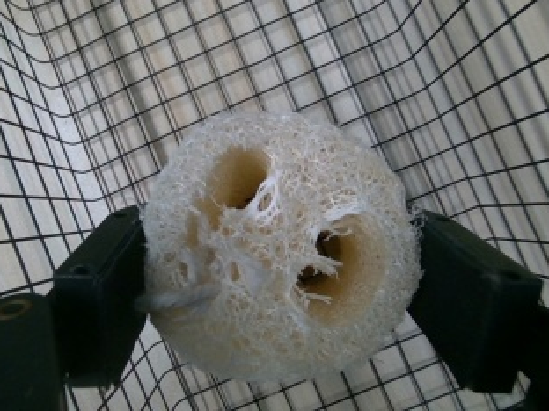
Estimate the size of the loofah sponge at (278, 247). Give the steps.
True size: about 5.3 cm
Endpoints: (148, 247), (417, 247)
Apparent size = 417 - 148 = 269 px
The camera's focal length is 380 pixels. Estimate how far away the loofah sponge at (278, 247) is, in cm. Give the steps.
Distance from the camera = focal length * true size / apparent size = 380 * 5.3 / 269 = 7.5 cm
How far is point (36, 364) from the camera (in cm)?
5.0
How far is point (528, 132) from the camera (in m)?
0.154
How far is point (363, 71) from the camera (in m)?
0.161
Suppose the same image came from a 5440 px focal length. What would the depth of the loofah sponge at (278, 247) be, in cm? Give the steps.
Distance from the camera = focal length * true size / apparent size = 5440 * 5.3 / 269 = 107.2 cm
